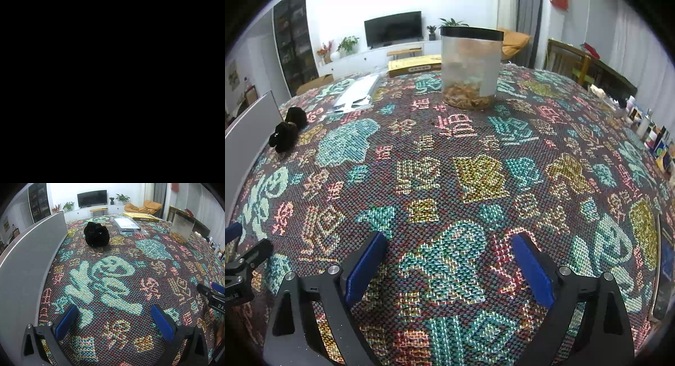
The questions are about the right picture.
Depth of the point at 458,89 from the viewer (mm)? About 209 mm
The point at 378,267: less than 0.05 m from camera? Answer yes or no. No
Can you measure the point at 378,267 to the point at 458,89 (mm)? About 223 mm
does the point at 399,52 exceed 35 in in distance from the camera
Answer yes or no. Yes
